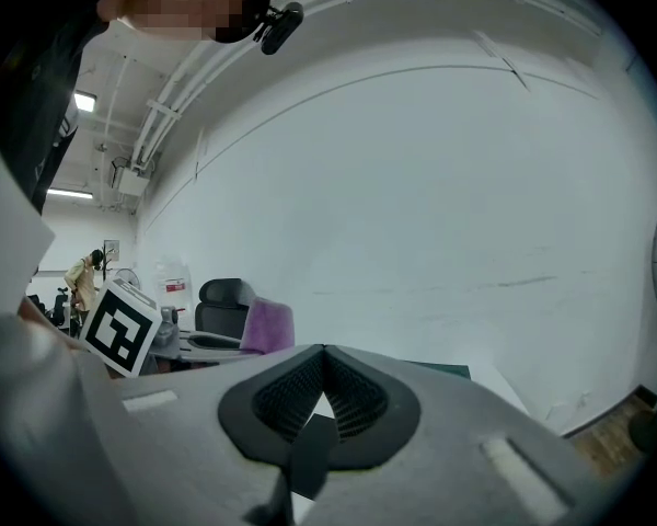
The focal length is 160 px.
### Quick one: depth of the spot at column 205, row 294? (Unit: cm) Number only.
87.7

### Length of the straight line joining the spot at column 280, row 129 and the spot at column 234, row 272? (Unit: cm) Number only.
87.8

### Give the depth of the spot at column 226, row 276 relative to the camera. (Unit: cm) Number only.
96.3

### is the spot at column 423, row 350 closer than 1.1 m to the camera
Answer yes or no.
yes

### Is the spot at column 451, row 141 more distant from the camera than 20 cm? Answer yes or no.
yes

